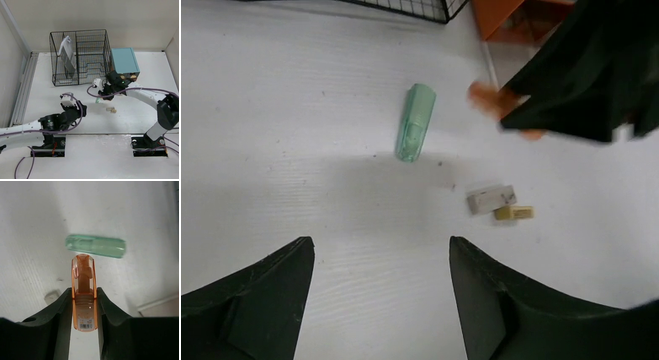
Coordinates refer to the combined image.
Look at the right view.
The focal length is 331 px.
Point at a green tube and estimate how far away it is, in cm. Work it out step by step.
Location: (415, 134)
Edge pixels: (400, 119), (427, 126)
Size in pixels = √((427 - 400)² + (126 - 119)²) = 28 px
Physical size ≈ 2.8 cm
Distance = focal length × physical size / size in pixels = 331 × 2.8 / 28 = 33.1 cm
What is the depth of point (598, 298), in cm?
38.7
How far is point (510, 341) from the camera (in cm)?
7.2
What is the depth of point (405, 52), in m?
0.35
